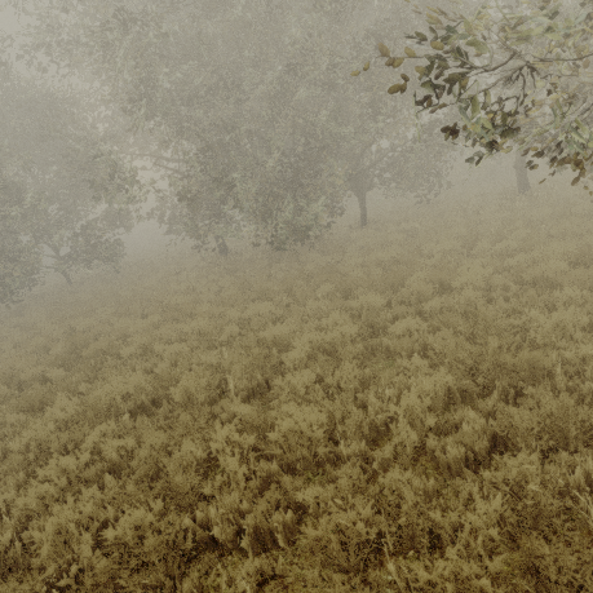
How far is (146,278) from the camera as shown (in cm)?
2015

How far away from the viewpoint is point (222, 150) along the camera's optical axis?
592 inches

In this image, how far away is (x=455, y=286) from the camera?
28.9ft

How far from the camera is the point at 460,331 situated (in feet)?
23.4

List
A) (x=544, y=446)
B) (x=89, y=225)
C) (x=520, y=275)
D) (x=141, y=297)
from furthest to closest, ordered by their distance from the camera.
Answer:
(x=89, y=225), (x=141, y=297), (x=520, y=275), (x=544, y=446)

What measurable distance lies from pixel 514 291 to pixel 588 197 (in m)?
8.33

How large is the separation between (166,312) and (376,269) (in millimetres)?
6311

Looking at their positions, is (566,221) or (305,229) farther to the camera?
(305,229)

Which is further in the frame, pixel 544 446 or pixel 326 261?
pixel 326 261

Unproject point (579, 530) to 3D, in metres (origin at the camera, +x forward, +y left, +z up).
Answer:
(3.73, -2.33, -1.93)

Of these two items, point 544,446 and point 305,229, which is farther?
point 305,229

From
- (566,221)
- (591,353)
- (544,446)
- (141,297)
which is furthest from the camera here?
(141,297)

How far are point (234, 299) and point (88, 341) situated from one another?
4.54 meters

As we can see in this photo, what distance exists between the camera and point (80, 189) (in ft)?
69.2

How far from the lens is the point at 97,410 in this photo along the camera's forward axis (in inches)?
265

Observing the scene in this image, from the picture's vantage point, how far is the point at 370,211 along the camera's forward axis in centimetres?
2292

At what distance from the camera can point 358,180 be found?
17520 millimetres

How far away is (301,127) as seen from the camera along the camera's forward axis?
15.7 metres

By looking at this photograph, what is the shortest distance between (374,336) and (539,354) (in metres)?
3.33

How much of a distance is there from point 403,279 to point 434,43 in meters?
6.74

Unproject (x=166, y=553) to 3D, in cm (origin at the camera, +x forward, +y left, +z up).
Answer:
(381, 121, -235)

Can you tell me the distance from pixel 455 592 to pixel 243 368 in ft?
15.2

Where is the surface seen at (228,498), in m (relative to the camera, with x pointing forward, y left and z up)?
(4.45, 0.75, -2.14)
